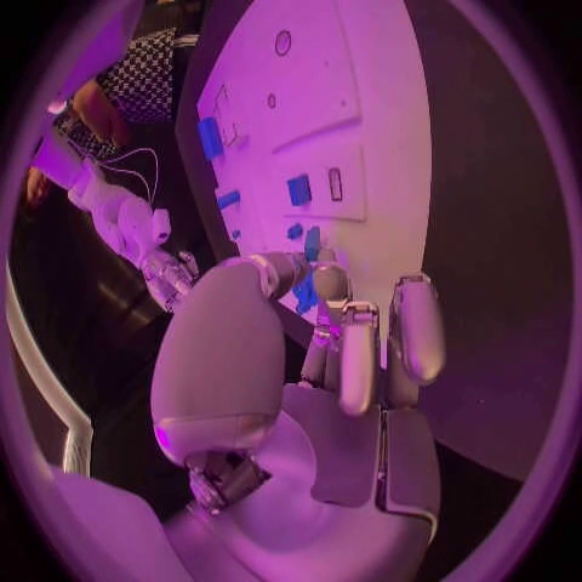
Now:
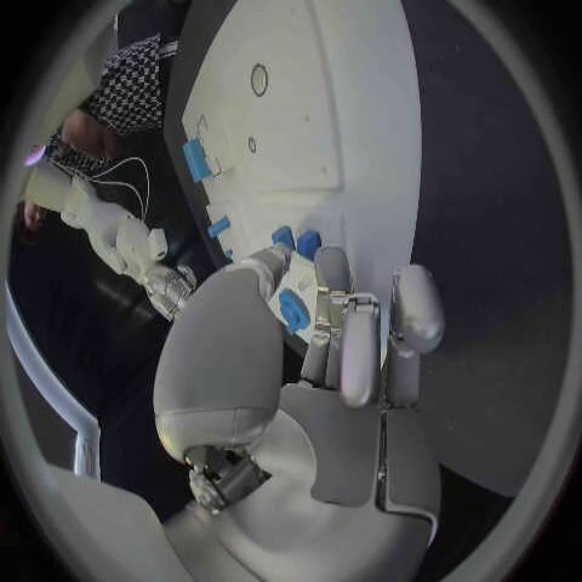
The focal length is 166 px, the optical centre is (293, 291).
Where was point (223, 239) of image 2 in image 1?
[231, 215]
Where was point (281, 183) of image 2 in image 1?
[300, 129]
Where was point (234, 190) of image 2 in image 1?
[247, 157]
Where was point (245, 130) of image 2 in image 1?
[265, 88]
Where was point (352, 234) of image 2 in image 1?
[370, 166]
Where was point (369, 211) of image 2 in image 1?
[385, 139]
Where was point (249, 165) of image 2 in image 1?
[266, 122]
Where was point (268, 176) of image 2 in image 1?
[286, 127]
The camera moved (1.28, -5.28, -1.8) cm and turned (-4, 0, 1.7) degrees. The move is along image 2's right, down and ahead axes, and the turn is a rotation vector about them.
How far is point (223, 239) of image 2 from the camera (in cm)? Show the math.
Match in image 1: (231, 215)
Lens distortion: too large to triangulate
Depth by eye ≈ 33.6 cm
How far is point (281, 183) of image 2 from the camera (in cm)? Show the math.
Match in image 1: (300, 129)
Lens distortion: too large to triangulate
Depth by eye ≈ 13.6 cm
